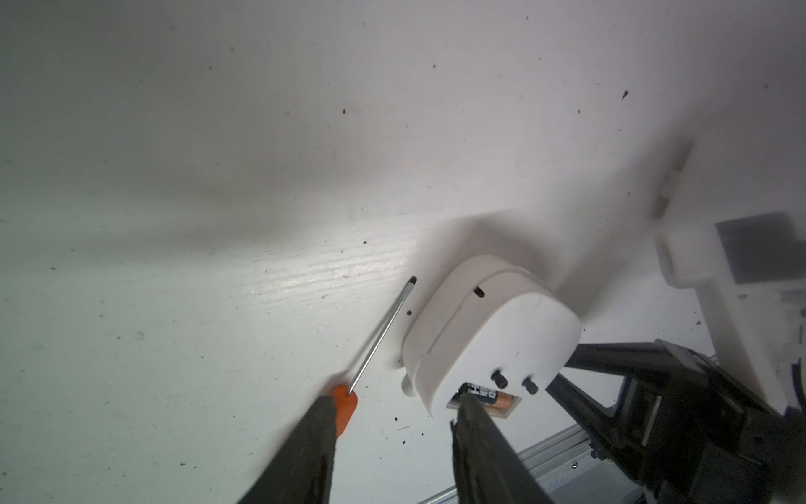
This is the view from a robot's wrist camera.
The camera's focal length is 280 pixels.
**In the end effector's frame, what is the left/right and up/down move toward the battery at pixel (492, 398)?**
Right 5.4 cm, then down 5.6 cm

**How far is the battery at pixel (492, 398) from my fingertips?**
Around 9.0 cm

